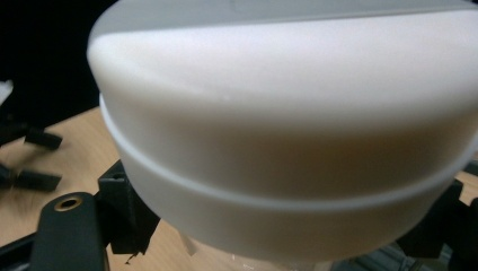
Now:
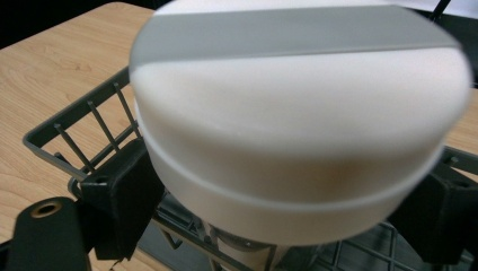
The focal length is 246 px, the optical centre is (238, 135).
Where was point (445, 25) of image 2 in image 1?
out of view
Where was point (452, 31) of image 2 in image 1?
out of view
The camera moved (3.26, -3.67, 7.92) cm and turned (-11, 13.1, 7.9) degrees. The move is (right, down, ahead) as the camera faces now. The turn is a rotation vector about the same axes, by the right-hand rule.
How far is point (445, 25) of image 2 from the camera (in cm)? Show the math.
Same point in image 1: out of view, so can't triangulate
Depth by eye ≈ 81.4 cm
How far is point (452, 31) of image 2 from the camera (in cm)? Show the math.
Same point in image 1: out of view, so can't triangulate
Depth by eye ≈ 79.0 cm
